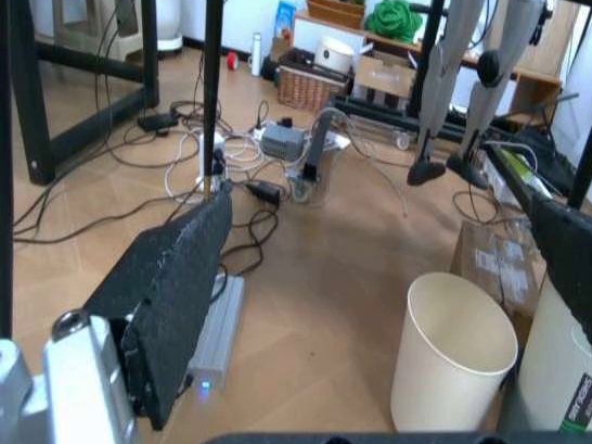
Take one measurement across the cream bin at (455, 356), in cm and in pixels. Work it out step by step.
Actual size ≈ 21.9 cm
Edge pixels: (399, 348), (512, 366)
Apparent size = √((512 − 399)² + (366 − 348)²) = 114 px
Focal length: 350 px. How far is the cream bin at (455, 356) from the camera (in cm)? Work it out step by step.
Distance = focal length × actual size ÷ apparent size = 350 × 21.9 ÷ 114 = 67.2 cm
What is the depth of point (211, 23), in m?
1.010
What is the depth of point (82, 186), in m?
1.222
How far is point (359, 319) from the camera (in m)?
1.032
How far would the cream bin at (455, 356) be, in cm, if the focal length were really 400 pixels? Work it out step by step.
Distance = focal length × actual size ÷ apparent size = 400 × 21.9 ÷ 114 = 76.8 cm
